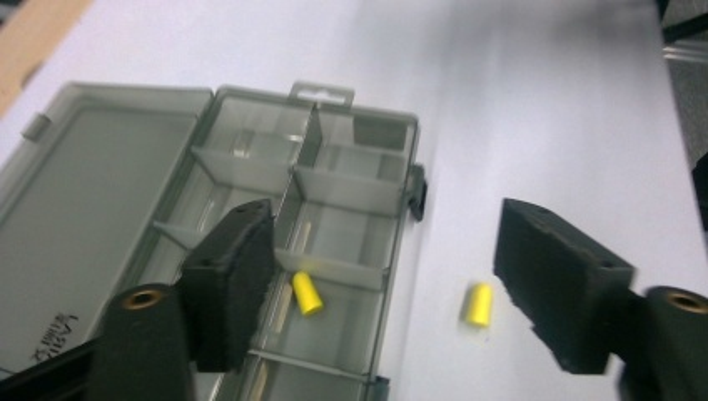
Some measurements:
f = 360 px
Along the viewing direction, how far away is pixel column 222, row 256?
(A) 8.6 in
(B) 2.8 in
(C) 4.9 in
(B) 2.8 in
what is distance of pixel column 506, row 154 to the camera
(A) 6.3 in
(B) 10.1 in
(B) 10.1 in
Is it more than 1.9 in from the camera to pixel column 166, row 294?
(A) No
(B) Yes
(B) Yes
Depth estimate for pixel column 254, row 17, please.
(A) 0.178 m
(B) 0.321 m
(B) 0.321 m
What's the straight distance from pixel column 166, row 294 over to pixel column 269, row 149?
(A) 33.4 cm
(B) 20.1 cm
(B) 20.1 cm
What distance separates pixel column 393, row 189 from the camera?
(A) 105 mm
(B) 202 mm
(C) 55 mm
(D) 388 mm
(B) 202 mm
